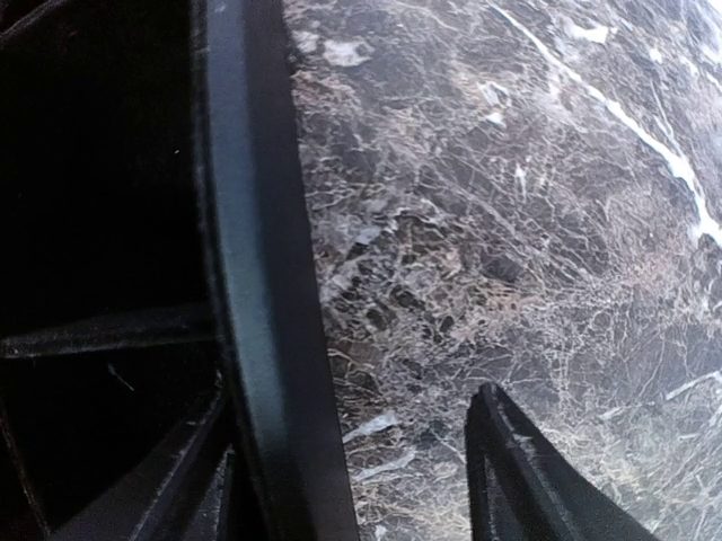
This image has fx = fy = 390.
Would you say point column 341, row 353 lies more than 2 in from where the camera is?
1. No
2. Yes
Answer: 2.
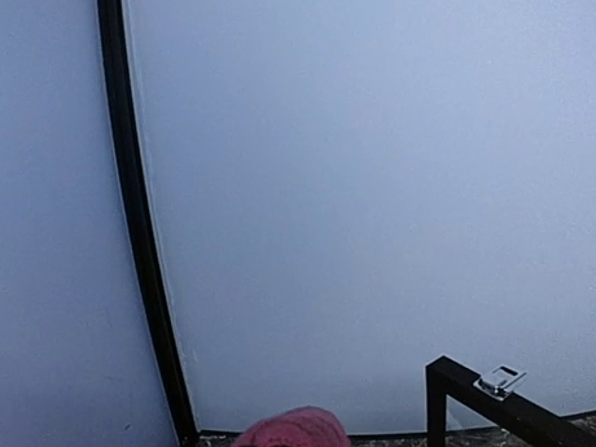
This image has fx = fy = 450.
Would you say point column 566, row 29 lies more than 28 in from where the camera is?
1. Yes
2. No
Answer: 2.
